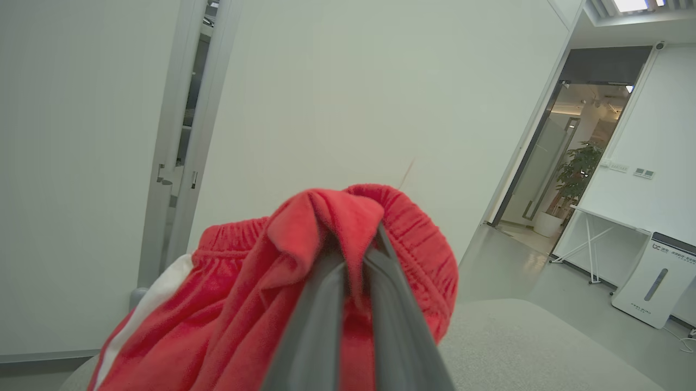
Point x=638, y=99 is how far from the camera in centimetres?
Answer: 236.0
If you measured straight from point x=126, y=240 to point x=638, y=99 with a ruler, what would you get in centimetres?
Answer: 381.4
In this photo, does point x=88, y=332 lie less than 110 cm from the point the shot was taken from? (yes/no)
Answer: yes
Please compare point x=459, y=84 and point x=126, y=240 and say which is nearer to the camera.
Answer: point x=126, y=240
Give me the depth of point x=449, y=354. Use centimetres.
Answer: 44.1
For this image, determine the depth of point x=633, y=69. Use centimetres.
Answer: 279.5
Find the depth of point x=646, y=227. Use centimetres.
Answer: 215.7
